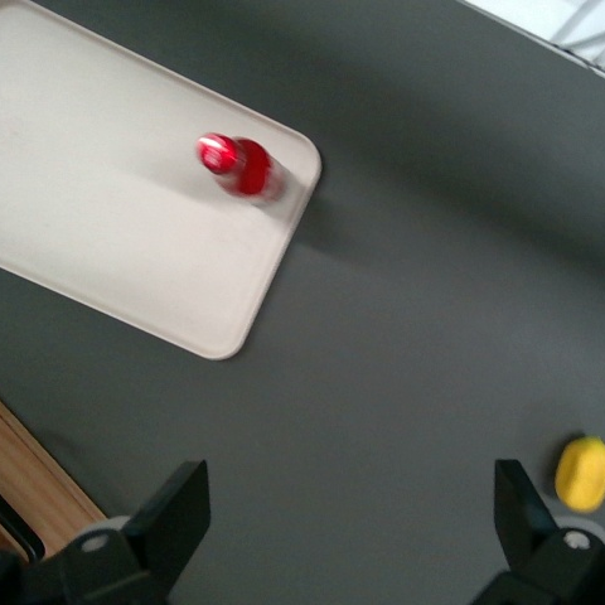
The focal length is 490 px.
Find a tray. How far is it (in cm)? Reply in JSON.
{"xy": [95, 202], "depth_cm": 52.5}
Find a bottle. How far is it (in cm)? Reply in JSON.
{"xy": [246, 170], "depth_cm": 40.3}
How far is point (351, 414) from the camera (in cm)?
57.2
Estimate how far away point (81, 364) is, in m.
0.544
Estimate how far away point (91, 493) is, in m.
0.559
